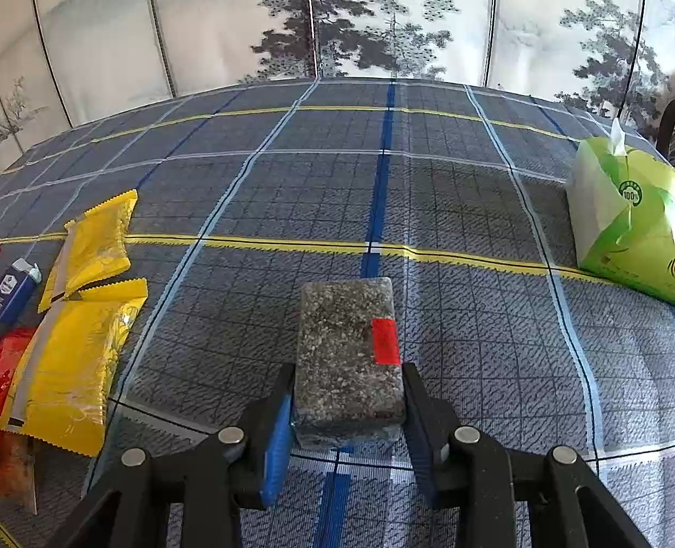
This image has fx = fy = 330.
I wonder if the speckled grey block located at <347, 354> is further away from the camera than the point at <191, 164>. Nope.
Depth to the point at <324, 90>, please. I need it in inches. 14.7 in or so.
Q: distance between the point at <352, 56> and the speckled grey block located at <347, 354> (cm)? They're about 89.1 cm apart.
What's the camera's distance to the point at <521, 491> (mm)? 58 mm from the camera.
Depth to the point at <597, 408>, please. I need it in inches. 4.0 in, roughly.
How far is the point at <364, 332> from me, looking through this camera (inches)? It's roughly 4.3 in from the lens.
